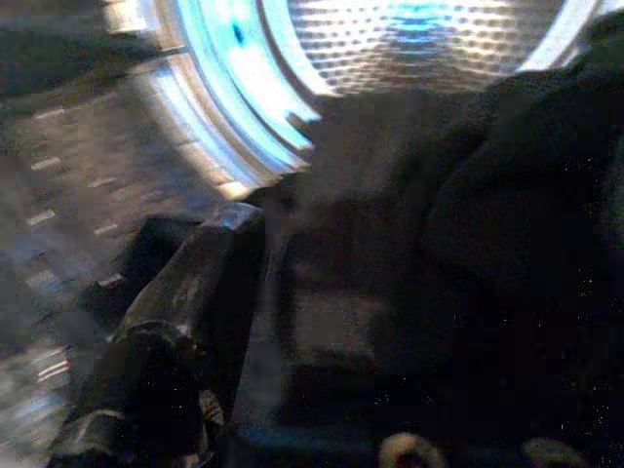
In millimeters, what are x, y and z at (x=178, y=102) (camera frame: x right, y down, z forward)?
(-152, -145, 452)

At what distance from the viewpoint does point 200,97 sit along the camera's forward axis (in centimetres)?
45.8

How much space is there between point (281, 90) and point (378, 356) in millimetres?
435

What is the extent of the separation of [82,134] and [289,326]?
38.8 centimetres

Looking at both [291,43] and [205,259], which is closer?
[205,259]

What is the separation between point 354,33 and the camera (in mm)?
460

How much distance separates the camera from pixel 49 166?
0.35 m

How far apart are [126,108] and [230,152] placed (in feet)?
0.42

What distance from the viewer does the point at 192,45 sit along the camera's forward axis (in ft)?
1.52

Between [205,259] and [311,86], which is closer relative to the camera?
[205,259]

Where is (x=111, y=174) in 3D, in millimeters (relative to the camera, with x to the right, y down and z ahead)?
(-186, -51, 366)

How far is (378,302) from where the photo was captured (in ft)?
0.30

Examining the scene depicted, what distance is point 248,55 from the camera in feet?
1.53

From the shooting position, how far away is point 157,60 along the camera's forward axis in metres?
0.44

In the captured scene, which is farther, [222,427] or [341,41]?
[341,41]

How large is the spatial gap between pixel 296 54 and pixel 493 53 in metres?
0.22

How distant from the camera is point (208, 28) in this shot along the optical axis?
45.6 cm

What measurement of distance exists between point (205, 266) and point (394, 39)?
0.45m

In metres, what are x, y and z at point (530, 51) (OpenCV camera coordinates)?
(0.231, -0.185, 0.405)

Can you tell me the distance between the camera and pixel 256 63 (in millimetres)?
467

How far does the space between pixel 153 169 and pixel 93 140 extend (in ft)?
0.23
